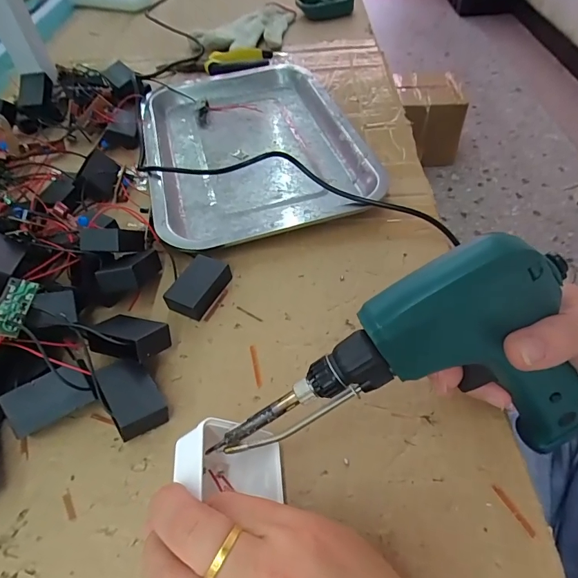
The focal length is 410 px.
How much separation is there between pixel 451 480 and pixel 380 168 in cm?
27.0

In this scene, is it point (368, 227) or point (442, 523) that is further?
point (368, 227)

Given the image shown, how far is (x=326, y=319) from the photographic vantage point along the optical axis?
0.302 m

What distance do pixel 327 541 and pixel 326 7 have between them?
2.585ft

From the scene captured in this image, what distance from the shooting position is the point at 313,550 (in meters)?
0.149

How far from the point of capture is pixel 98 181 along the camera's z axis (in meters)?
0.390

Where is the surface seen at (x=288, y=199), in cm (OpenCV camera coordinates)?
(0.0, -8.5, 38.8)

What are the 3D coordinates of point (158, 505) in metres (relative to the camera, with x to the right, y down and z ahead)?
(-0.053, 0.088, 0.166)

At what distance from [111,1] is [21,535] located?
933 mm

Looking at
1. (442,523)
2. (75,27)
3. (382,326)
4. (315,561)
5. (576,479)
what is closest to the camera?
(315,561)

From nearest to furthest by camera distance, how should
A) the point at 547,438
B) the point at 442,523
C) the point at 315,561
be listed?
the point at 315,561 → the point at 442,523 → the point at 547,438

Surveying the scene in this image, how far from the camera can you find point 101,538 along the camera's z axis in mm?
223

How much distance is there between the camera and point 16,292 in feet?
0.869

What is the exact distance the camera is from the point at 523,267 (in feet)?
0.578

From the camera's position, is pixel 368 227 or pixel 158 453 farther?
pixel 368 227

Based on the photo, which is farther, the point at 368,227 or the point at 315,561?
the point at 368,227

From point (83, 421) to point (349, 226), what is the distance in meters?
0.250

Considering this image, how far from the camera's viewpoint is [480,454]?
23.2cm

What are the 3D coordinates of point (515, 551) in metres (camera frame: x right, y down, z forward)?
(0.114, 0.132, 0.201)

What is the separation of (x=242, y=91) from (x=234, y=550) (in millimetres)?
536

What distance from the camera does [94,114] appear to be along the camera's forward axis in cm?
46.4

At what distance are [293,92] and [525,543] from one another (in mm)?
510

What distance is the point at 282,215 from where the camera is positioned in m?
0.374
